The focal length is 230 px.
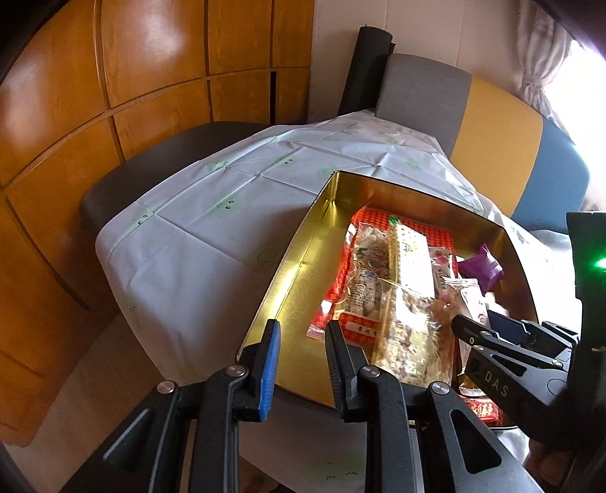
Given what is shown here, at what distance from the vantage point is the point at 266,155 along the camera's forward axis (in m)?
0.432

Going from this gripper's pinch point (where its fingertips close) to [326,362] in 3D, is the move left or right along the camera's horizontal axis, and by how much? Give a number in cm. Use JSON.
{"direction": "right", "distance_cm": 2.1}

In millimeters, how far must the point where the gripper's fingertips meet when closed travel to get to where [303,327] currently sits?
75

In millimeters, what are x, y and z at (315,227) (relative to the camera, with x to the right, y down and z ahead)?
(17, -44, 274)

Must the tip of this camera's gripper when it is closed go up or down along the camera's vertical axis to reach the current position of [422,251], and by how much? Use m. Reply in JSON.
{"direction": "up", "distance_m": 0.048}

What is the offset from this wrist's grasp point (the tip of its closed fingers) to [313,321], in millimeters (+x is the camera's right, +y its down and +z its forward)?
(11, 13, 62)

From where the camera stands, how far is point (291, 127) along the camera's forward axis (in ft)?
1.839

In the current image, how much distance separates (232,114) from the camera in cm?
79.4

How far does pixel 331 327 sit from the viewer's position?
0.357 ft

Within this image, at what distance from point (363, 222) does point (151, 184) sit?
40.0 cm

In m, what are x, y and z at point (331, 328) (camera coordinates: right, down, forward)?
(0.015, 0.031, 0.108)

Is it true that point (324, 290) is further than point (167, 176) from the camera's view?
No

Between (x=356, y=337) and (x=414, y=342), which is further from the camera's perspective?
(x=356, y=337)

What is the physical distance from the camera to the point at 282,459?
13.3cm

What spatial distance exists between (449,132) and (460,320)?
935 mm

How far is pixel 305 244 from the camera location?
249 millimetres

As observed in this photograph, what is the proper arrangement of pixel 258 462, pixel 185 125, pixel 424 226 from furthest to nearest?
pixel 185 125 → pixel 424 226 → pixel 258 462

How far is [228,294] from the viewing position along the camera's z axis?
224 millimetres

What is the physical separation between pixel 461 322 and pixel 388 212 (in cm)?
19.4

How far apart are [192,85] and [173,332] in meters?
0.814

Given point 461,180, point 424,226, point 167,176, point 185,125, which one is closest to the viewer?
point 424,226

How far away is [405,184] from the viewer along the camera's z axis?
38.0 cm

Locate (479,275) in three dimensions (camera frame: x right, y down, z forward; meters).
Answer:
(0.206, 0.013, 0.211)

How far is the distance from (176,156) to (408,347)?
0.587 metres

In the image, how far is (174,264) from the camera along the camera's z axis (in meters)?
0.245

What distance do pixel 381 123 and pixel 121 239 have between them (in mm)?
859
